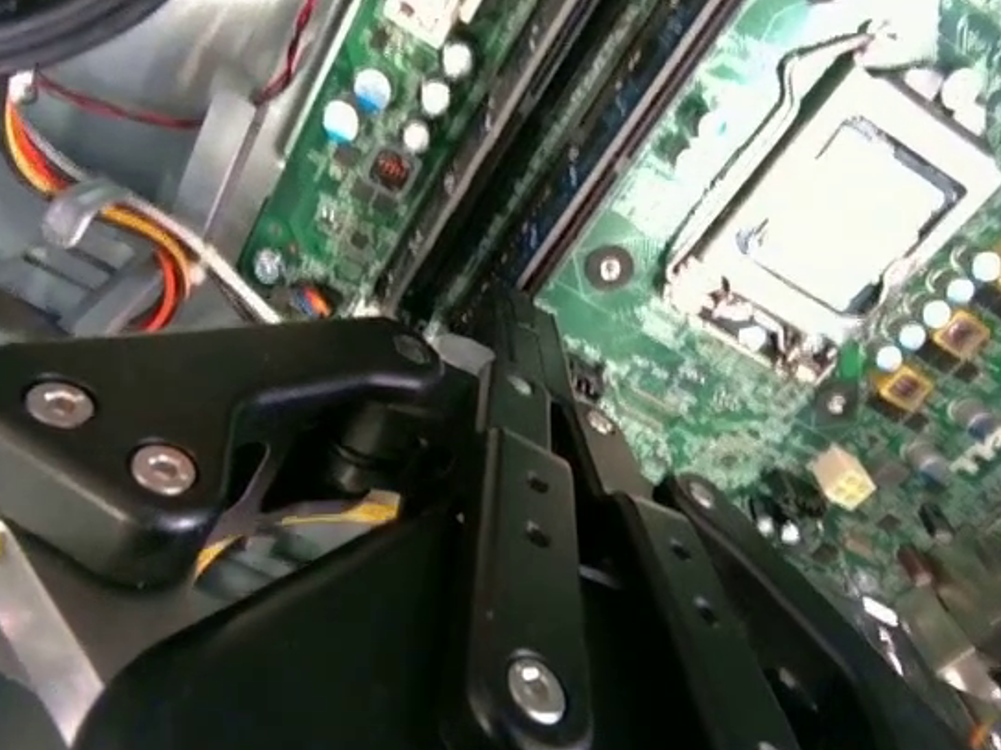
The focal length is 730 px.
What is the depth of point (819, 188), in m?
0.16
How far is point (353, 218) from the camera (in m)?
0.18
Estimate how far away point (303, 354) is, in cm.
10.3
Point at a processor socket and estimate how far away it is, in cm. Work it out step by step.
Location: (813, 229)
Opposite edges: (745, 348), (914, 95)
Size in the image = √((914 - 745)² + (348 - 95)²) = 304 px
Real size ≈ 6.6 cm
Depth = focal length · real size / size in the image = 730 · 6.6 / 304 = 15.8 cm
